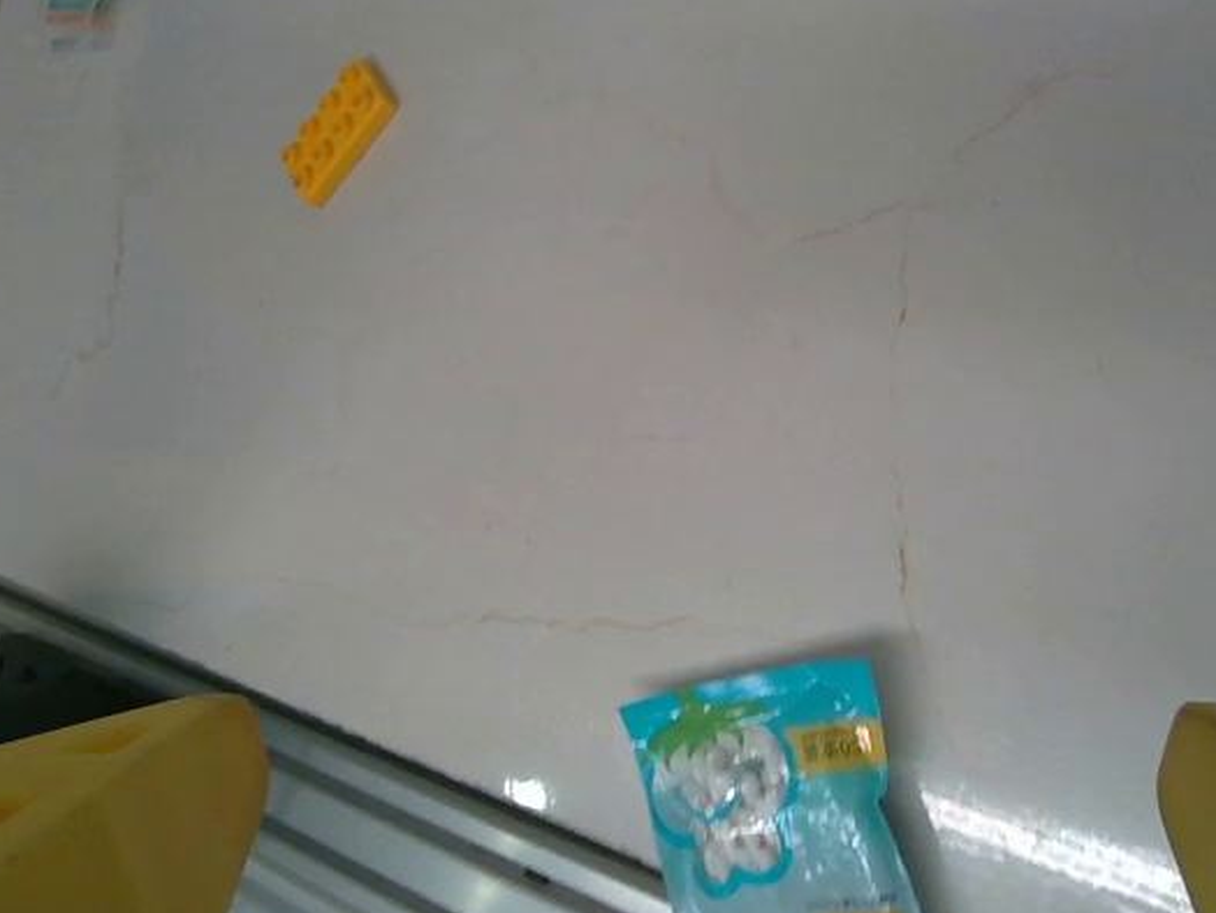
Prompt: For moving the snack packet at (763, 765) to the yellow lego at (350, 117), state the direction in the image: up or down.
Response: up

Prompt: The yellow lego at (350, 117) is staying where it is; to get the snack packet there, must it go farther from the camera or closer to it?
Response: farther

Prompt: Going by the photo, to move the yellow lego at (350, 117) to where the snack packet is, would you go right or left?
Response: right

